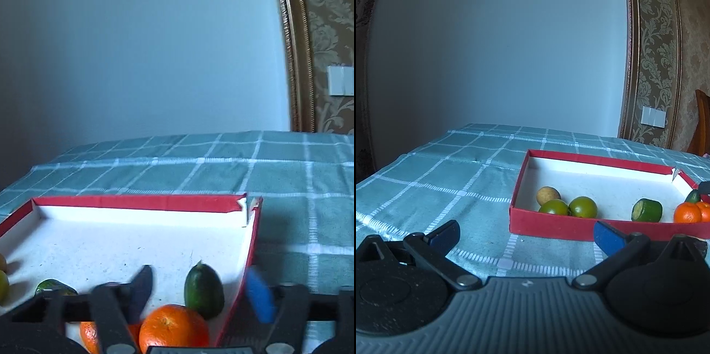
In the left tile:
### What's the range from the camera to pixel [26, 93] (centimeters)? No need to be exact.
89 centimeters

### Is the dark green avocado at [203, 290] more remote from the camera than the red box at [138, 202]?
No

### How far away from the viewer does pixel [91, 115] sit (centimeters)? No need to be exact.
89 centimeters

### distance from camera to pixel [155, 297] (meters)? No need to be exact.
0.21 meters

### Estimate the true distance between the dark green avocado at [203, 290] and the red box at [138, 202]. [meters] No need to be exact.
0.16 meters

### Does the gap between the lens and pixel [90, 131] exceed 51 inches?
No

